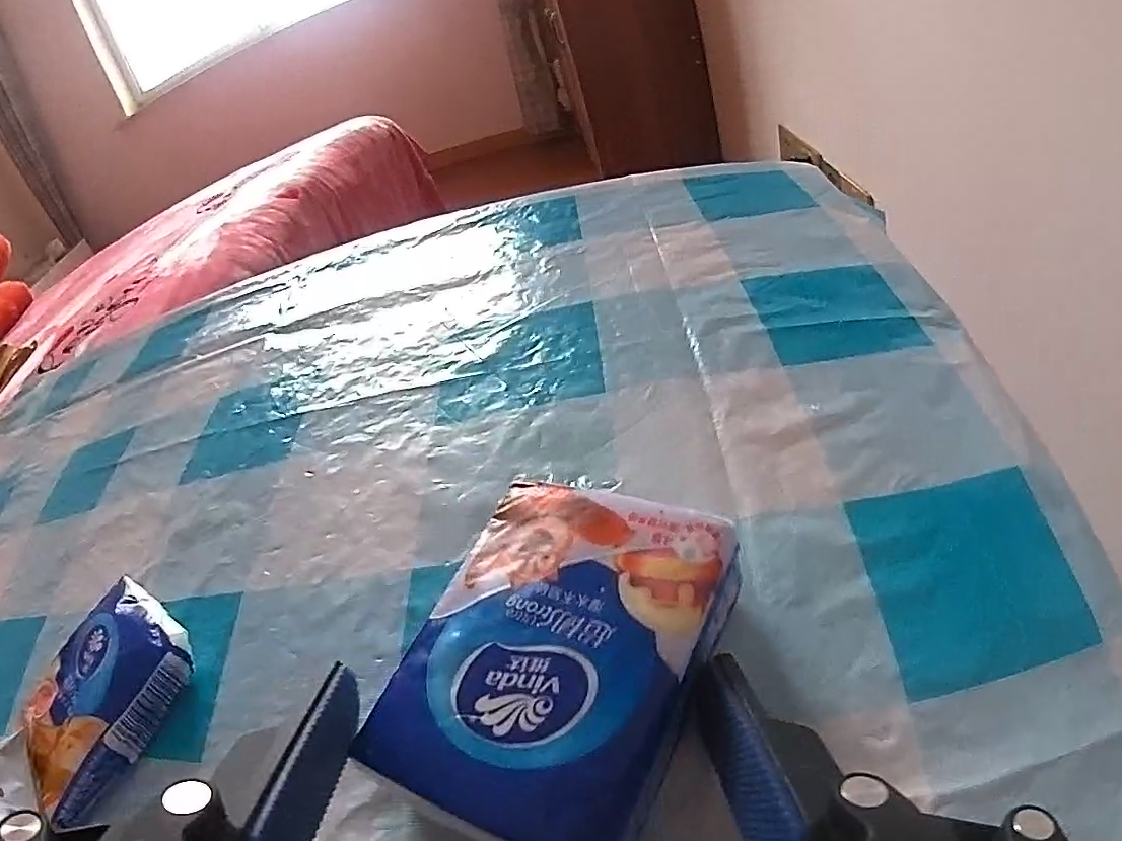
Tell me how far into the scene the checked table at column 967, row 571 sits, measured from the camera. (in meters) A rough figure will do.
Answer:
around 0.12 meters
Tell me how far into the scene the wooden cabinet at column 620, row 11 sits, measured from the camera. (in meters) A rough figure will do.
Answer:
around 1.05 meters
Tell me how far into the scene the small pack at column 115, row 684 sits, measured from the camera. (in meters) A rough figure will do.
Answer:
around 0.14 meters
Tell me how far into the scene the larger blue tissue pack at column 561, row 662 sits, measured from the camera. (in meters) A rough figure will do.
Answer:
around 0.11 meters
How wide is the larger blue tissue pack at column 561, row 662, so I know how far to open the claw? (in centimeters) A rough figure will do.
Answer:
around 5 centimeters
